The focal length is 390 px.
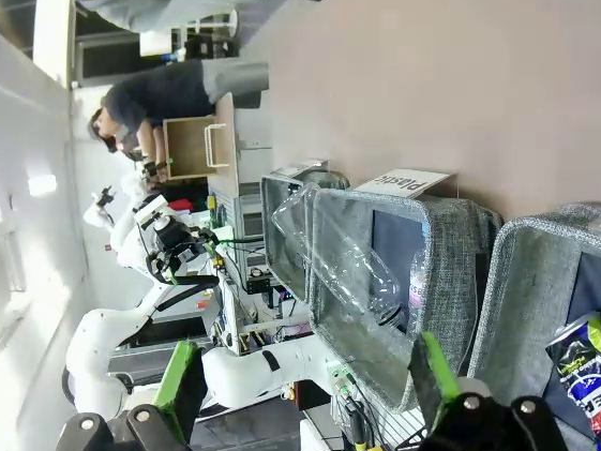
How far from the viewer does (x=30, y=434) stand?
6.804 ft

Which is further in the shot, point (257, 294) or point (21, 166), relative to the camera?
point (21, 166)

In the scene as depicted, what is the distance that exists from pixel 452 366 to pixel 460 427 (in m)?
0.29

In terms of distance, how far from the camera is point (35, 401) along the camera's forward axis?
2.34 m

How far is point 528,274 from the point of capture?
29.2cm

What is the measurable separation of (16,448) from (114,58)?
15.329ft

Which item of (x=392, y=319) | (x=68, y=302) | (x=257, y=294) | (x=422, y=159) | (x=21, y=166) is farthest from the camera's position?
(x=68, y=302)

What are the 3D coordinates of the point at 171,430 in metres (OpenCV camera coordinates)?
(-0.036, 0.057, 0.094)

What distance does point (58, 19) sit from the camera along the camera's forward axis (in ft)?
12.21

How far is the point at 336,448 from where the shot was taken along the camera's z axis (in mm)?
1037

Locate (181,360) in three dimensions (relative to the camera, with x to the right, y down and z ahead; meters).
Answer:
(-0.040, 0.045, 0.121)

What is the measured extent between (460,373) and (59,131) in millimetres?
5050

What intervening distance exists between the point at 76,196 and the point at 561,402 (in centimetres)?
551.1

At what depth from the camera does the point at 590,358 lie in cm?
22.4

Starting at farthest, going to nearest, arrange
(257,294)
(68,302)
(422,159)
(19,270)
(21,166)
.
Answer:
(68,302) > (21,166) > (19,270) > (257,294) > (422,159)

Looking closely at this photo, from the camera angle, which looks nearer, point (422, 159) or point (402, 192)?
point (402, 192)

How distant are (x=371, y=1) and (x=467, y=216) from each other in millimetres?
360

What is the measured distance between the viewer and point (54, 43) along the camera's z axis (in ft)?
12.51

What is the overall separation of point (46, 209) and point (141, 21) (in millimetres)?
3272

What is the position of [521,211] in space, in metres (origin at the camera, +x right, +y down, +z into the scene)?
(0.209, -0.015, 0.328)

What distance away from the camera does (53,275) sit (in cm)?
341.9

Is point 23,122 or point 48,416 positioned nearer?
point 48,416

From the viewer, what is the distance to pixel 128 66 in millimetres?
4598
